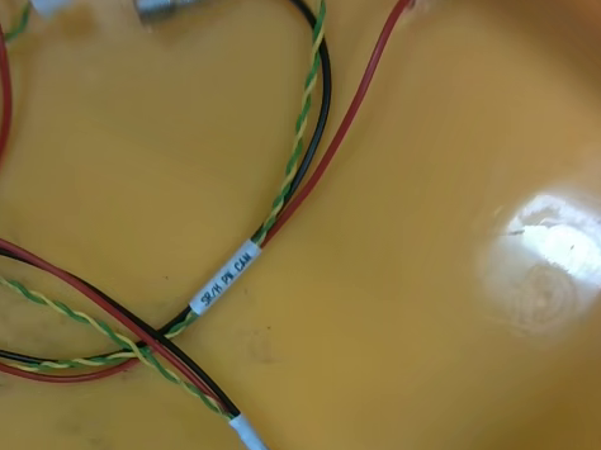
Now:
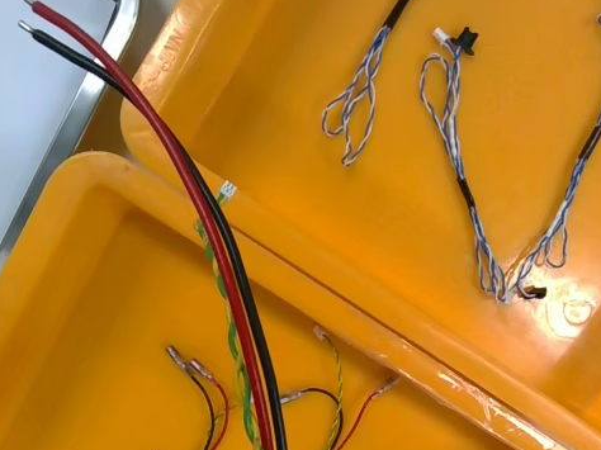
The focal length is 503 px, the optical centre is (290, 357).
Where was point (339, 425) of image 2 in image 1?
[320, 95]
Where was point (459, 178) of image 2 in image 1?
out of view
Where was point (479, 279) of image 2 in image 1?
out of view
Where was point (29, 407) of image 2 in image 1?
out of view
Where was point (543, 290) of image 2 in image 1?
out of view
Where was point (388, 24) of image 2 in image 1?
out of view
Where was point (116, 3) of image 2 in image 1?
out of view
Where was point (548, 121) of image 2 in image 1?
out of view
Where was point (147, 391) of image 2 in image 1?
out of view
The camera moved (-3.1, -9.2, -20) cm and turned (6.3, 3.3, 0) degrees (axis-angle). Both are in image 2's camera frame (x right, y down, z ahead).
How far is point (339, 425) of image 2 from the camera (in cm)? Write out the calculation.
Same point in image 1: (320, 95)
Lens distortion: small
With the camera's turn undone = (320, 95) rotated by (-6.3, -3.3, 0) degrees = (290, 162)
Disparity in y = 162 − 425 = -263 px
Pixels from centre = 162 − 357 = -195 px
Depth = (focal length × move down − pixels from centre × move ahead) / disparity = (503 × (-9.2) − (-195) × (-20)) / (-263) = (-4627.6 − 3900) / (-263) = -8527.6 / (-263) = 32.4 cm
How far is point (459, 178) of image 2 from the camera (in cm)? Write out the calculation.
Same point in image 1: out of view, so can't triangulate
Depth by eye ≈ 29.2 cm
